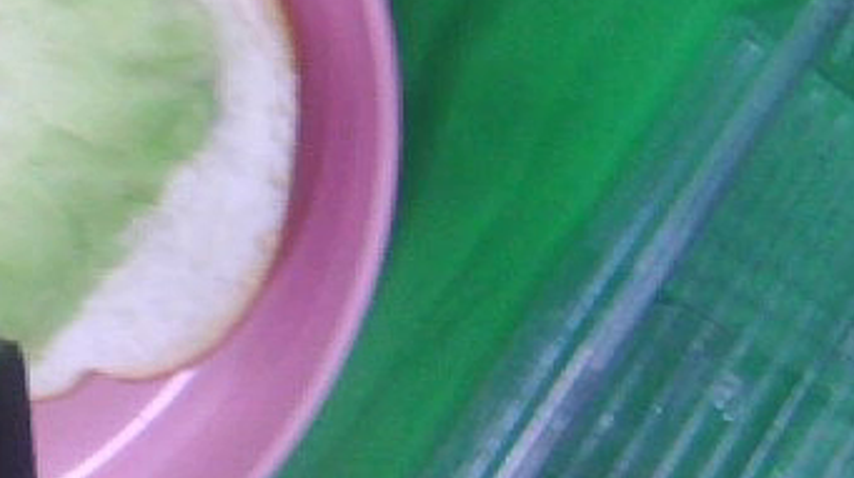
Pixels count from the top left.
Query: Which way should a virtual pan shift the view, left or right, so that the bread slice at (x=204, y=246) drifts toward the edge?
Result: right
Query: Sideways bump of the bread slice at (x=204, y=246) with the gripper: leading edge is left or right, camera view?
Result: left
